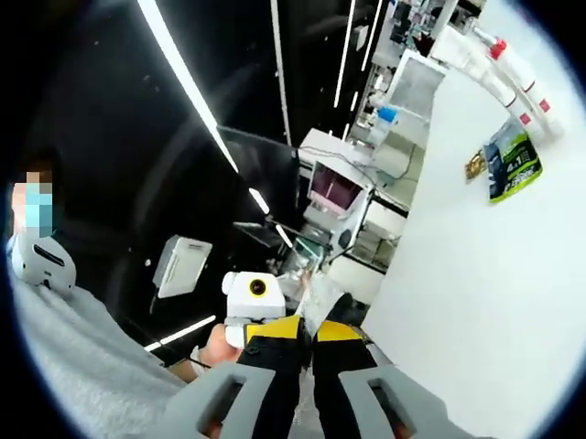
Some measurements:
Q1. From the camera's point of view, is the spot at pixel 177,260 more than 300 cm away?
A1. no

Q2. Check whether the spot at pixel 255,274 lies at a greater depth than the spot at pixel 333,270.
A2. no

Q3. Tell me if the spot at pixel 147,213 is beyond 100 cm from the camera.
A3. yes

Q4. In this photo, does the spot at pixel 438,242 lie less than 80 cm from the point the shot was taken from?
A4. yes

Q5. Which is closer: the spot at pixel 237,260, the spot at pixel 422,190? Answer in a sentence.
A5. From the camera's viewpoint, the closer of the spot at pixel 237,260 and the spot at pixel 422,190 is the spot at pixel 422,190.

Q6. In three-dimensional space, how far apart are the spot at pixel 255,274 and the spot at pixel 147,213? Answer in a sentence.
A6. The distance of the spot at pixel 255,274 from the spot at pixel 147,213 is about 226 cm.

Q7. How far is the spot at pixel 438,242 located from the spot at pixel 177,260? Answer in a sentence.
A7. The actual distance between the spot at pixel 438,242 and the spot at pixel 177,260 is close to 263 cm.

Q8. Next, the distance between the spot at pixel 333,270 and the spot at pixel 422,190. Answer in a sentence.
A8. The spot at pixel 333,270 and the spot at pixel 422,190 sit about 129 cm from each other.

